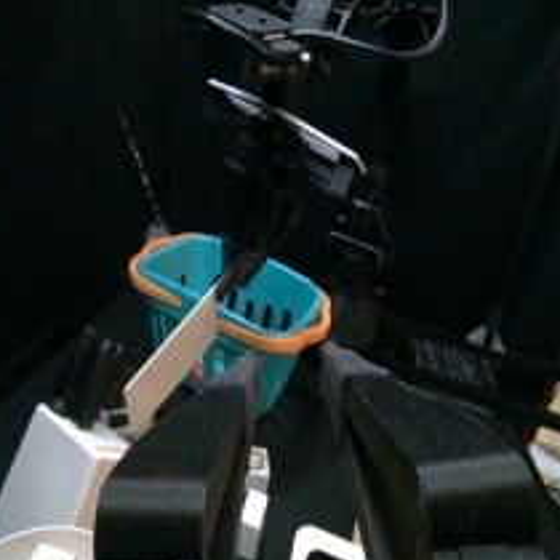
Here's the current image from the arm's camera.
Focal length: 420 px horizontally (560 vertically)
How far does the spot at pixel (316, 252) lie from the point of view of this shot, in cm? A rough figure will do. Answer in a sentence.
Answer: The spot at pixel (316, 252) sits 88 cm from the camera.
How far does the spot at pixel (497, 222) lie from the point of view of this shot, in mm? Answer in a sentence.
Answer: The spot at pixel (497, 222) sits 833 mm from the camera.
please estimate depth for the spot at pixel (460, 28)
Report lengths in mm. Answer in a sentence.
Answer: The spot at pixel (460, 28) is at a depth of 770 mm.
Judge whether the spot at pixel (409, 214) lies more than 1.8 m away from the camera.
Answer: Nope.
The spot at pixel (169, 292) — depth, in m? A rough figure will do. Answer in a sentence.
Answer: The range from the camera to the spot at pixel (169, 292) is 0.53 m.
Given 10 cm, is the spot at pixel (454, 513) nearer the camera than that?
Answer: Yep.
